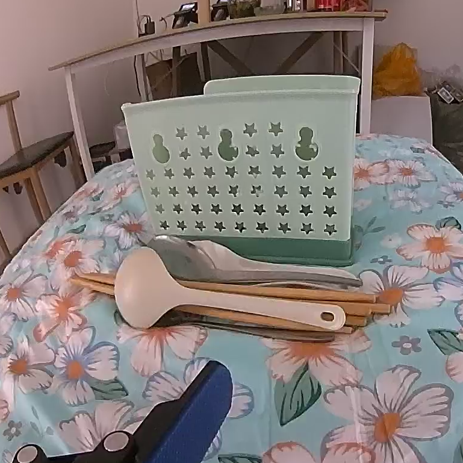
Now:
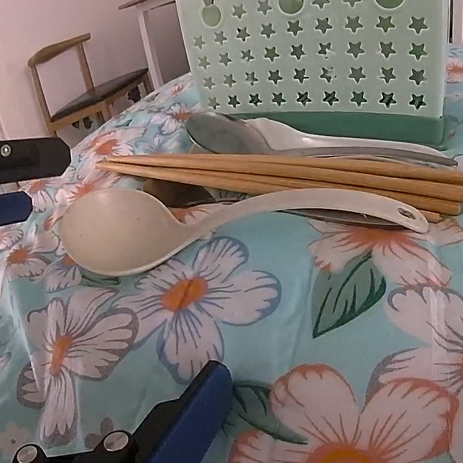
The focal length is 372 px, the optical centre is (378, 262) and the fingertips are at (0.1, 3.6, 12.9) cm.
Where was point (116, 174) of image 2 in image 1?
[89, 290]
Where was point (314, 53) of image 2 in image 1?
[248, 192]
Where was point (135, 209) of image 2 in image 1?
[120, 329]
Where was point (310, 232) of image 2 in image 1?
[263, 349]
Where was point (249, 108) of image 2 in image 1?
[195, 232]
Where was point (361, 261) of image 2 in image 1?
[302, 372]
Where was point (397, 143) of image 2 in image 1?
[316, 268]
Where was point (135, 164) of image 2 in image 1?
[107, 283]
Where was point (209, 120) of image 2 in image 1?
[168, 246]
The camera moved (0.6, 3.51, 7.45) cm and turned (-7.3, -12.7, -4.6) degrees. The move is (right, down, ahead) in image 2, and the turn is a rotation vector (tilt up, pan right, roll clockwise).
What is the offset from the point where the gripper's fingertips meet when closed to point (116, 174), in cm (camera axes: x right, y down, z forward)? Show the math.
Same point in image 1: (89, 290)
Lens distortion: too large to triangulate
Depth by eye ≈ 21.1 cm
Right of the camera ≈ -18.7 cm
Down from the camera ≈ -6.3 cm
Offset = (right, down, depth) − fingertips = (-18.7, -6.3, 21.1) − (0.1, 3.6, 12.9) = (-18.8, -9.9, 8.2) cm
Between the fingers? no
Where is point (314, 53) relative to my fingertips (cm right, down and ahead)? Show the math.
Same point in image 1: (248, 192)
Lens distortion: too large to triangulate
Depth by eye ≈ 20.0 cm
Right of the camera ≈ -3.9 cm
Down from the camera ≈ -12.8 cm
Offset = (right, down, depth) − fingertips = (-3.9, -12.8, 20.0) − (0.1, 3.6, 12.9) = (-4.0, -16.4, 7.1) cm
Between the fingers? no
